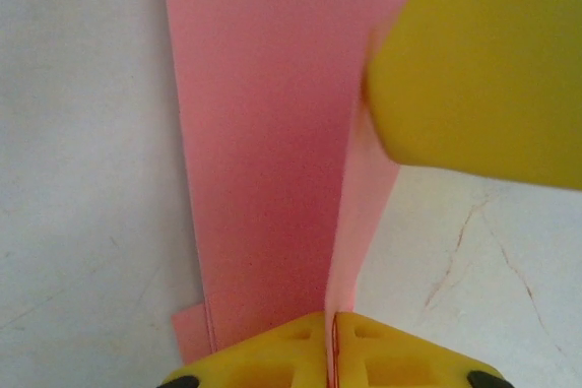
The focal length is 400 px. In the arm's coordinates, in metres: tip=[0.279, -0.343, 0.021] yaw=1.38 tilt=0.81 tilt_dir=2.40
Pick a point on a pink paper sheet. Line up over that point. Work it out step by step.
Pink paper sheet: at (271, 19)
Where the gripper would land: (323, 330)
Offset right in the image ~ -0.016 m
Offset up in the image ~ 0.078 m
Image right, in the arm's axes = (cos(yaw), sin(yaw)) = (cos(1.38), sin(1.38)) = (0.190, 0.982)
Image up, in the arm's axes = (-sin(yaw), cos(yaw)) = (-0.982, 0.190)
Move = offset right * image right + offset up * image up = -0.016 * (0.190, 0.982) + 0.078 * (-0.982, 0.190) = (-0.080, -0.001) m
New position = tip + move = (0.279, -0.343) + (-0.080, -0.001) = (0.199, -0.344) m
Length of the move = sqrt((-0.080)**2 + (-0.001)**2) = 0.080 m
Already lined up (within 0.02 m)? 0.080 >= 0.02, so no
